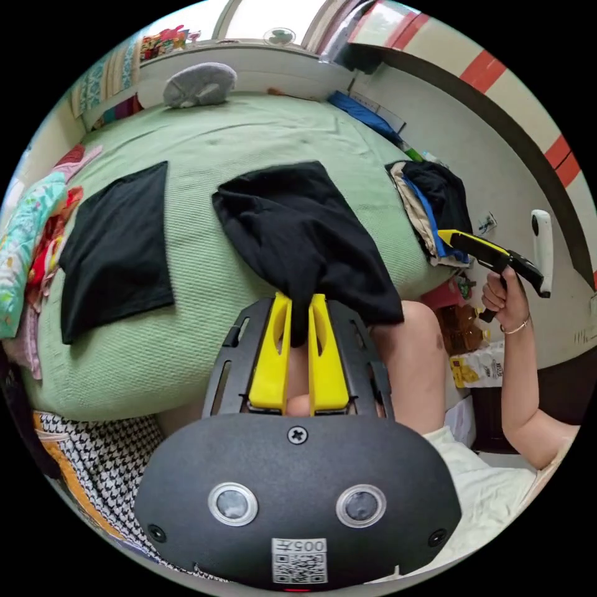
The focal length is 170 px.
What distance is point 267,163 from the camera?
0.405m

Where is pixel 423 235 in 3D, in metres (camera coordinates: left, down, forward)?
(-0.378, -0.208, 0.444)

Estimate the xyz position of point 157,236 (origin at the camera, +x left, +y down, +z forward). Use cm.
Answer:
(27.7, -12.4, 25.0)

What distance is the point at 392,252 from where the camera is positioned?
426mm

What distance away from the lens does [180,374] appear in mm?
249

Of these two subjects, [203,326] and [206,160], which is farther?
[206,160]

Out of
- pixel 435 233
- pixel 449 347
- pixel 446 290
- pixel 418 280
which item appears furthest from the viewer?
pixel 449 347

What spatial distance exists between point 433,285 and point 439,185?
0.363 m

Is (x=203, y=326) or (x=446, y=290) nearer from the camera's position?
(x=203, y=326)

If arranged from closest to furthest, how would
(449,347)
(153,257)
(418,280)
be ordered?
(153,257), (418,280), (449,347)

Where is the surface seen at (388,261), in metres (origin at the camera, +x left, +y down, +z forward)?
(-0.222, -0.105, 0.413)

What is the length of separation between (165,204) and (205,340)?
0.317 m

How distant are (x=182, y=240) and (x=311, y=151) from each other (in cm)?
52.6

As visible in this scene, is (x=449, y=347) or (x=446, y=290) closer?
(x=446, y=290)

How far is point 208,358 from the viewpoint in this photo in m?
0.270

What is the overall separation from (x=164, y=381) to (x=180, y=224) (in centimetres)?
30.7

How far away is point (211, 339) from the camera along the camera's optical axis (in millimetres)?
276

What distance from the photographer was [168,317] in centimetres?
25.6

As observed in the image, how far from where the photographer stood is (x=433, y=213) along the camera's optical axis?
0.399 metres

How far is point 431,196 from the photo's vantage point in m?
0.383

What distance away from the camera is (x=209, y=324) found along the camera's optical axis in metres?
0.279

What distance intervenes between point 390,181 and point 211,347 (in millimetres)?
805

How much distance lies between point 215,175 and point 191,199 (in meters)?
0.103
